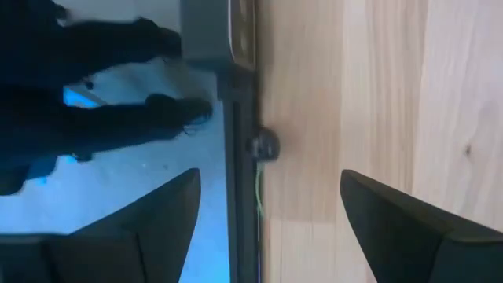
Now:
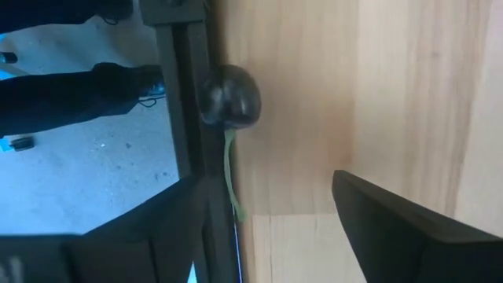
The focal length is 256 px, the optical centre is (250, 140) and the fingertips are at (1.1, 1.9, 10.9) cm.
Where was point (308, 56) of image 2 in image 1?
[311, 122]
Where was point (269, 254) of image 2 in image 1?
[280, 251]
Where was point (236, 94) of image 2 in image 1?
[266, 144]
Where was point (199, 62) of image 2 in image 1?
[246, 126]
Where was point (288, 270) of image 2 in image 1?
[295, 265]
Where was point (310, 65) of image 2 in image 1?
[312, 127]
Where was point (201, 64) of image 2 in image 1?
[247, 126]
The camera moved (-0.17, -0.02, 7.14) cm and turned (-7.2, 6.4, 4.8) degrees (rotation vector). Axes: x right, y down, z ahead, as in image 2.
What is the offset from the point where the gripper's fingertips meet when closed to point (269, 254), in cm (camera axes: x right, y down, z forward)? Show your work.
Same point in image 1: (280, 251)
Lens distortion: small
With the camera's turn undone = (280, 251) rotated by (7.2, -6.4, -4.8) degrees = (258, 212)
Parallax in y = 212 - 254 = -42 px
Pixels from centre = 212 - 140 = 72 px
Depth = (focal length * move down - pixels from centre * move ahead) / parallax = (256 * (-0.02) - 72 * 7.14) / (-42) = (-5.12 - 514.08) / (-42) = -519.2 / (-42) = 12.4 cm
Right of the camera = (x - centre x) * depth / focal length = (269 - 250) * 12.4 / 256 = 0.9 cm
Down from the camera = (y - centre y) * depth / focal length = (254 - 140) * 12.4 / 256 = 5.5 cm
From the fingertips = (right, down, depth) - fingertips = (0.9, 5.5, 12.4) - (1.1, 1.9, 10.9) = (-0.2, 3.6, 1.5) cm
Would closing now pinch that exact spot? no
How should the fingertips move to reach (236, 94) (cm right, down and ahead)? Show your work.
Same point in image 1: (266, 144)
Lens distortion: small
With the camera's turn undone = (266, 144) rotated by (7.2, -6.4, -4.8) degrees = (236, 112)
Parallax in y = 112 - 94 = 18 px
Pixels from centre = 112 - 140 = -28 px
Depth = (focal length * move down - pixels from centre * move ahead) / parallax = (256 * (-0.02) - (-28) * 7.14) / 18 = (-5.12 - (-199.92)) / 18 = 194.8 / 18 = 10.8 cm
Right of the camera = (x - centre x) * depth / focal length = (236 - 250) * 10.8 / 256 = -0.6 cm
Down from the camera = (y - centre y) * depth / focal length = (94 - 140) * 10.8 / 256 = -1.9 cm
From the fingertips = (right, down, depth) - fingertips = (-0.6, -1.9, 10.8) - (1.1, 1.9, 10.9) = (-1.7, -3.8, -0.1) cm
Would closing now pinch that exact spot? no
